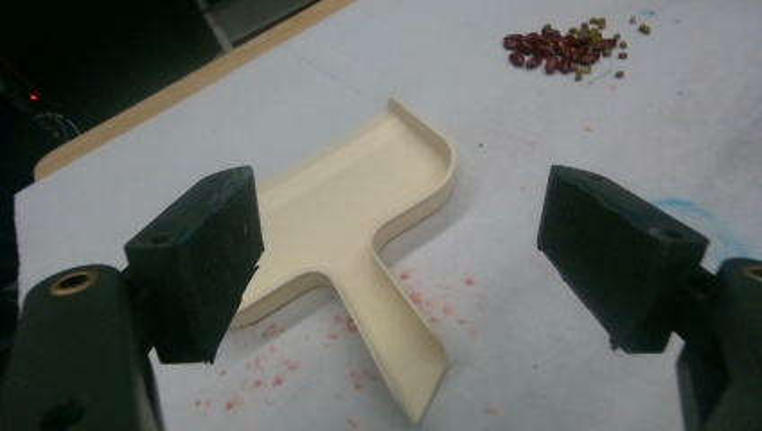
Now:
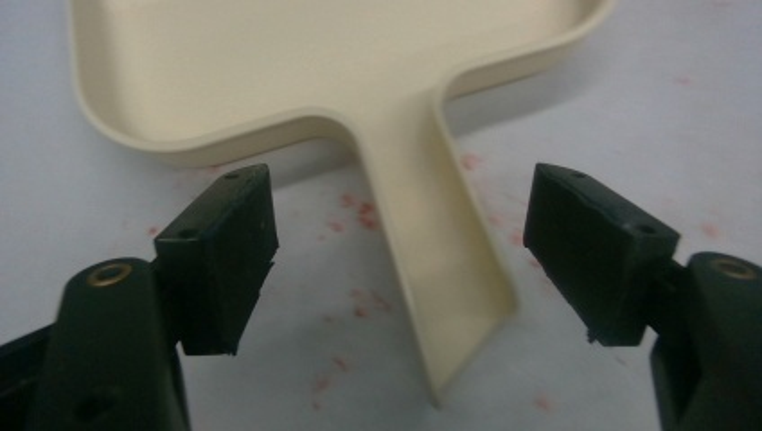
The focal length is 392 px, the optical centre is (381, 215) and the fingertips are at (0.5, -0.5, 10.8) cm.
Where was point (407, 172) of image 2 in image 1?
[369, 291]
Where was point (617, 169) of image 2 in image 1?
[498, 249]
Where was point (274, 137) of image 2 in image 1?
[286, 293]
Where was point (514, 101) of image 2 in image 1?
[426, 231]
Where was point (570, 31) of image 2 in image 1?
[441, 180]
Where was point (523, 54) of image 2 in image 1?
[418, 203]
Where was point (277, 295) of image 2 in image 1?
[304, 389]
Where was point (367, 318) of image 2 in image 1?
[364, 388]
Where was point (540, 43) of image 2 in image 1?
[427, 193]
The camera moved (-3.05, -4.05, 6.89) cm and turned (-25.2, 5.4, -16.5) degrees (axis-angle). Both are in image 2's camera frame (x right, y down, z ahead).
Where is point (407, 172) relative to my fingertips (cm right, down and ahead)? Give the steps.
Match in image 1: (369, 291)
Lens distortion: small
Corrected for the turn = (369, 291) rotated by (25.2, -5.4, 16.5) degrees = (335, 105)
Parallax in x = 335 - 407 = -72 px
Pixels from centre = 335 - 381 = -46 px
Depth = (focal length × move right - pixels from centre × move ahead) / parallax = (392 × (-3.05) - (-46) × 6.89) / (-72) = (-1195.6 - (-316.94)) / (-72) = -878.66 / (-72) = 12.2 cm
Right of the camera = (x - centre x) × depth / focal length = (407 - 381) × 12.2 / 392 = 0.8 cm
Down from the camera = (y - centre y) × depth / focal length = (172 - 215) × 12.2 / 392 = -1.3 cm
From the fingertips = (right, down, depth) - fingertips = (0.8, -1.3, 12.2) - (0.5, -0.5, 10.8) = (0.3, -0.8, 1.4) cm
Between the fingers? no
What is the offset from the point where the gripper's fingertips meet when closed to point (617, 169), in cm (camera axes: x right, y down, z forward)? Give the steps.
Match in image 1: (498, 249)
Lens distortion: small
Corrected for the turn = (498, 249) rotated by (25.2, -5.4, 16.5) degrees = (473, 103)
Parallax in x = 473 - 617 = -144 px
Pixels from centre = 473 - 381 = 92 px
Depth = (focal length × move right - pixels from centre × move ahead) / parallax = (392 × (-3.05) - 92 × 6.89) / (-144) = (-1195.6 - 633.88) / (-144) = -1829.48 / (-144) = 12.7 cm
Right of the camera = (x - centre x) × depth / focal length = (617 - 381) × 12.7 / 392 = 7.6 cm
Down from the camera = (y - centre y) × depth / focal length = (169 - 215) × 12.7 / 392 = -1.5 cm
From the fingertips = (right, down, depth) - fingertips = (7.6, -1.5, 12.7) - (0.5, -0.5, 10.8) = (7.1, -1.0, 1.9) cm
Between the fingers? no
